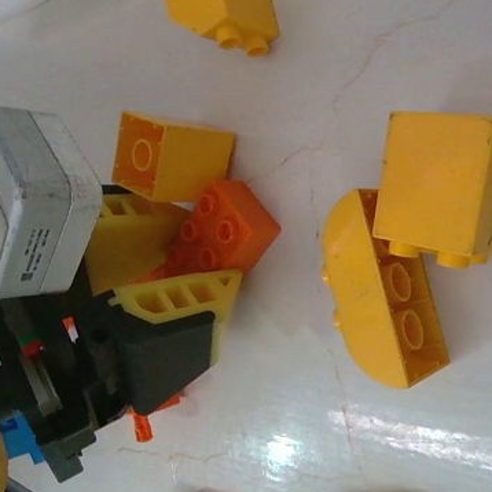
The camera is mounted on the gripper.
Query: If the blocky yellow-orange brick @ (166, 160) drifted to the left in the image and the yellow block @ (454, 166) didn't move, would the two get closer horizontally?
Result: no
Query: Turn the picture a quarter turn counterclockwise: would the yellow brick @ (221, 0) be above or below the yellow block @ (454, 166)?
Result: below
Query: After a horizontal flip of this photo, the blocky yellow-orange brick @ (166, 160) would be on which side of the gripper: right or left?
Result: right
